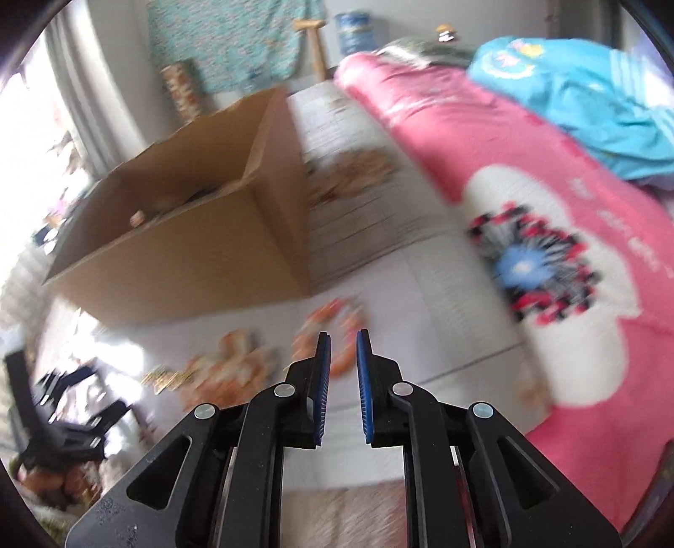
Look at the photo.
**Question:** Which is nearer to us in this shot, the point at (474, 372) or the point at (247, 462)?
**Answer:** That's the point at (247, 462).

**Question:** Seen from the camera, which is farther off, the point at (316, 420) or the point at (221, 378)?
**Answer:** The point at (221, 378) is farther.

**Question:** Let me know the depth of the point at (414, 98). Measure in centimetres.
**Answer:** Around 30.8cm.

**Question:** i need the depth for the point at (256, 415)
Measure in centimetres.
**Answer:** 6.3cm, roughly.

